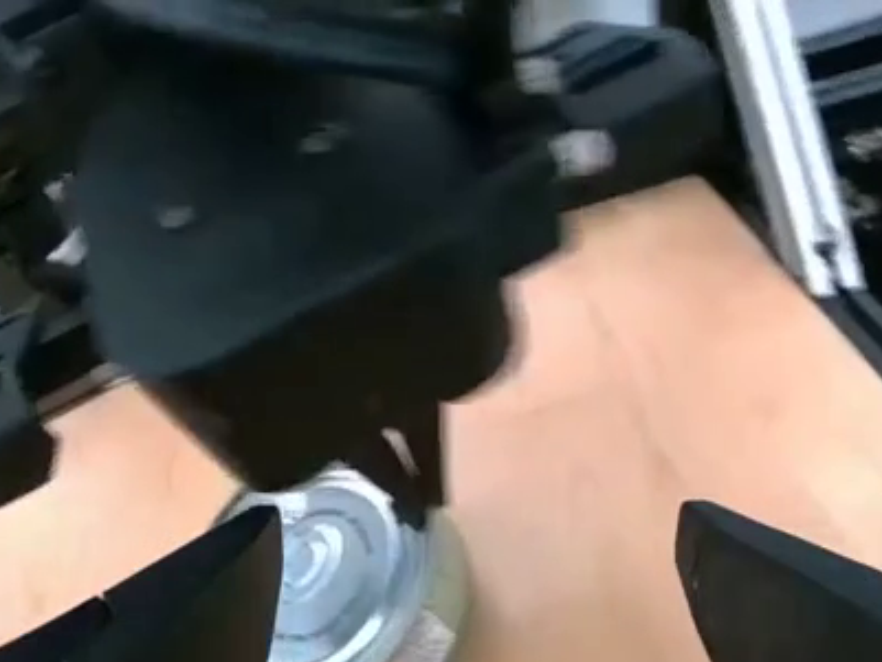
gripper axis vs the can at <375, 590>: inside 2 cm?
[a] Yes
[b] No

[b] No

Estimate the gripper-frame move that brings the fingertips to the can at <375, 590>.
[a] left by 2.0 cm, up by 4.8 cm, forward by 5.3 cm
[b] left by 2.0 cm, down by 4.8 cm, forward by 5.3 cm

[b] left by 2.0 cm, down by 4.8 cm, forward by 5.3 cm

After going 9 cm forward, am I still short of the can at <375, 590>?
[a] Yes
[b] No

[b] No

